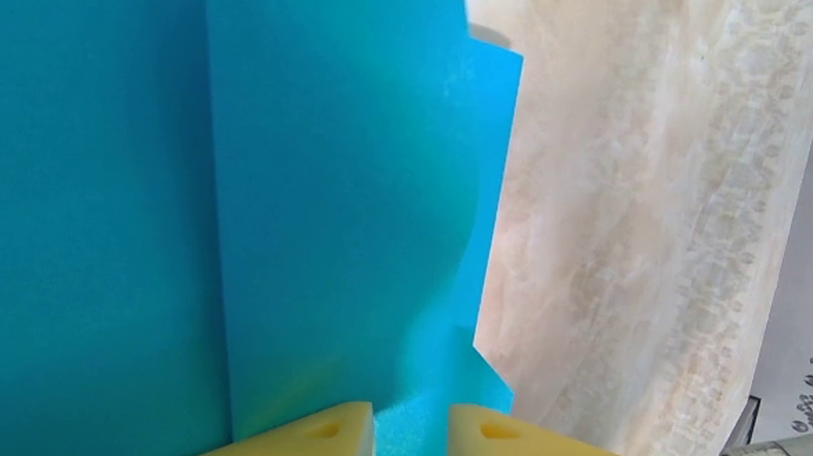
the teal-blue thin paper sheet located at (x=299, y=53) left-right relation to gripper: left
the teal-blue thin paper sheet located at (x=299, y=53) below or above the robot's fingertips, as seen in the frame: above
